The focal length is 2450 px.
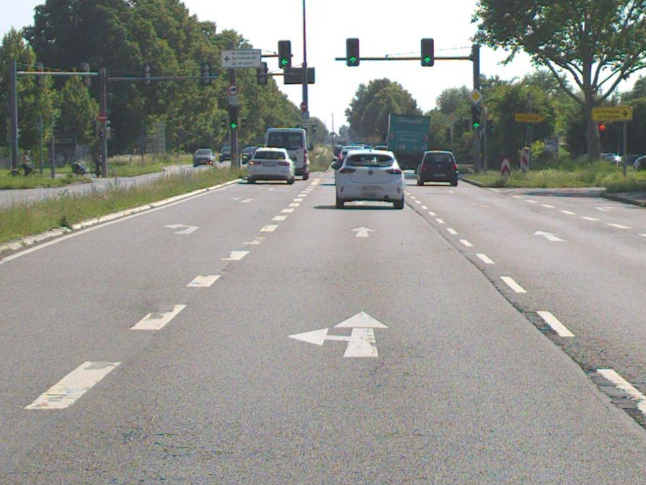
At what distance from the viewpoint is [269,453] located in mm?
12521

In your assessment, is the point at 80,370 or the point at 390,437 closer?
the point at 390,437

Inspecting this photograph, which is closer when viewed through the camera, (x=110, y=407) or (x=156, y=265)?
(x=110, y=407)

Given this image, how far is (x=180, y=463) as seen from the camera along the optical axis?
40.4 ft

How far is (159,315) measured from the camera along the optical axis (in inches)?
853

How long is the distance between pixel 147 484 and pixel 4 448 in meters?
1.46

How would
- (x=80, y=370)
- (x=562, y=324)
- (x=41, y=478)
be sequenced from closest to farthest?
1. (x=41, y=478)
2. (x=80, y=370)
3. (x=562, y=324)

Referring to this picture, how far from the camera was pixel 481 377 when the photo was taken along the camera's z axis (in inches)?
653

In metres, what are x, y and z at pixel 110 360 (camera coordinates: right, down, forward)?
(-1.51, 0.83, 17.53)

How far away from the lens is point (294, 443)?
42.8 ft

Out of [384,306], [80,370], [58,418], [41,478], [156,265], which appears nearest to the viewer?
[41,478]

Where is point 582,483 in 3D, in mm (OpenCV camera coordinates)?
(1219, 1124, 11517)

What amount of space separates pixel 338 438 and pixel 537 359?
4.87 m

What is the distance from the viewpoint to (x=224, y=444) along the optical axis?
512 inches

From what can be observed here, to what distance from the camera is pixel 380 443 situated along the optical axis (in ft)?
42.6

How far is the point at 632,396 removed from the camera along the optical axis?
1530cm

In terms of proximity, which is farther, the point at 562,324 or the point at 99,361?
the point at 562,324

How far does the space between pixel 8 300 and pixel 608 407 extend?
9.77m

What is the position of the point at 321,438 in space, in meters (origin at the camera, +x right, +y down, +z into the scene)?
(-0.01, 1.04, 13.14)

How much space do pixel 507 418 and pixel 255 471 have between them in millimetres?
2658

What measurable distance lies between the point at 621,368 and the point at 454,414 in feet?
10.1

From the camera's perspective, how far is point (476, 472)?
1190cm

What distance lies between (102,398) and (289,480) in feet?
12.1
